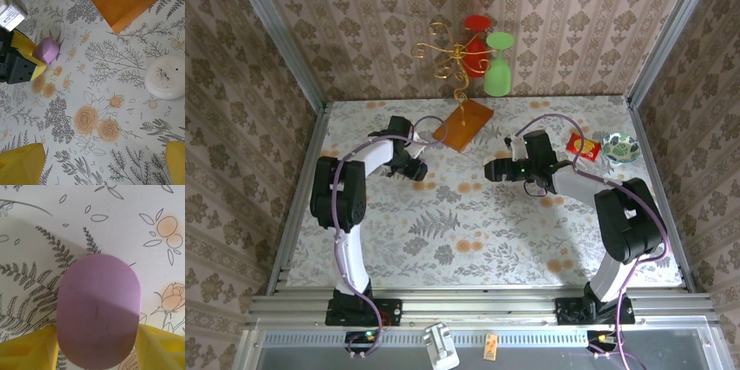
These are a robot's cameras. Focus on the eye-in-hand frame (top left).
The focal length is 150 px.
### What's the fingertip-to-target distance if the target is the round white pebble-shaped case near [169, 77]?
~4.0 inches

